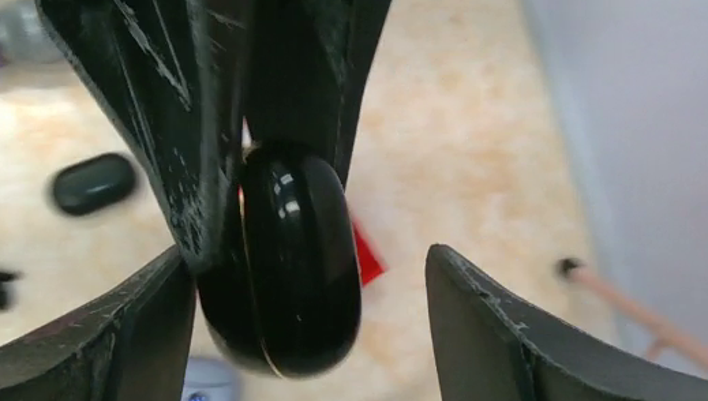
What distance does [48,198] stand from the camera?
1.426 ft

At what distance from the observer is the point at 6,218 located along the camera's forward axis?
1.380ft

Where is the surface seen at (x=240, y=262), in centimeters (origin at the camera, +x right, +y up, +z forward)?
(-2.5, -1.3, 12.8)

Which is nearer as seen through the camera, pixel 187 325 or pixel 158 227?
pixel 187 325

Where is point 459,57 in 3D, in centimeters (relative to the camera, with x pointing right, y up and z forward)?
(10.8, 14.7, 60.8)

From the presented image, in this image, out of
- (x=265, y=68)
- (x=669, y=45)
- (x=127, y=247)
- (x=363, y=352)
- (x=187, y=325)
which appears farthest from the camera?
(x=669, y=45)

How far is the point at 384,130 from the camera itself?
1.818ft

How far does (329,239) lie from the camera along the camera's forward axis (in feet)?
0.426

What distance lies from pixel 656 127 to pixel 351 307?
1.709ft

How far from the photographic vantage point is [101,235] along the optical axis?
0.442 metres

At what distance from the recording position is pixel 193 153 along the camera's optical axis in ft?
0.399

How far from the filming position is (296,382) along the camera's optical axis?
467 millimetres

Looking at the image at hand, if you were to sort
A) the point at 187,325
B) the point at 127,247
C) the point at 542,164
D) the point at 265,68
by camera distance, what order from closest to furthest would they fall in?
the point at 187,325, the point at 265,68, the point at 127,247, the point at 542,164

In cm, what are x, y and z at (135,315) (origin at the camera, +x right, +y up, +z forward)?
(-3.5, -1.9, 9.5)

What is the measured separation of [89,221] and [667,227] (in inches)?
20.16

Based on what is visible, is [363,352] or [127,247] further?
[363,352]

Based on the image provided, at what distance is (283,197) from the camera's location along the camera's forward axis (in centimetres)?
12.6

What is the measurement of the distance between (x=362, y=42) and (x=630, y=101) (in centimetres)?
52.7

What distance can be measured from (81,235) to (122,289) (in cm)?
36.6

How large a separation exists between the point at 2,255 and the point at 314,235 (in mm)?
378

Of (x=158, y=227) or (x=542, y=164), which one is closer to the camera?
(x=158, y=227)

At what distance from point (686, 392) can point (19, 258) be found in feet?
1.480

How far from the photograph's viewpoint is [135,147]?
134mm
